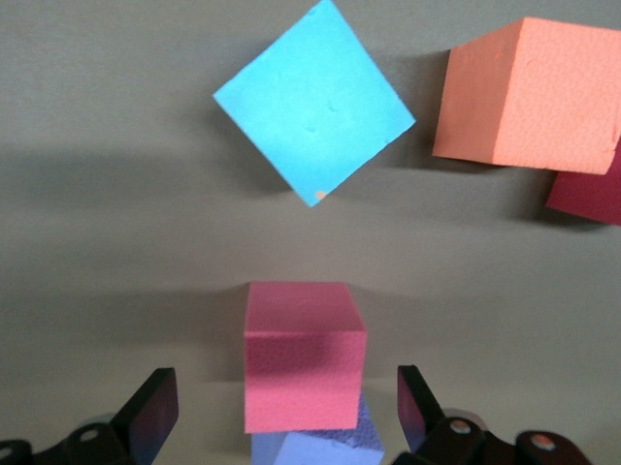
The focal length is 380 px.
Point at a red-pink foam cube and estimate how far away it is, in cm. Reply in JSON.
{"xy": [305, 334], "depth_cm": 17.7}
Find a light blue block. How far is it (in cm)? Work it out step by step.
Location: (313, 102)
Opposite edges: (269, 46), (368, 159)
Apparent size = sqrt((368 - 269)^2 + (159 - 46)^2) = 150 px
True size: about 5.9 cm
Distance = focal length * true size / apparent size = 380 * 5.9 / 150 = 14.9 cm
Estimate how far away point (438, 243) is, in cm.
23.9
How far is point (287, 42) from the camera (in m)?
0.144
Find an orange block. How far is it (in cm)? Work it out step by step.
Location: (531, 99)
Opposite edges: (523, 166), (544, 19)
Apparent size = sqrt((544 - 523)^2 + (166 - 19)^2) = 148 px
True size: about 5.9 cm
Distance = focal length * true size / apparent size = 380 * 5.9 / 148 = 15.1 cm
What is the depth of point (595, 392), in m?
0.290
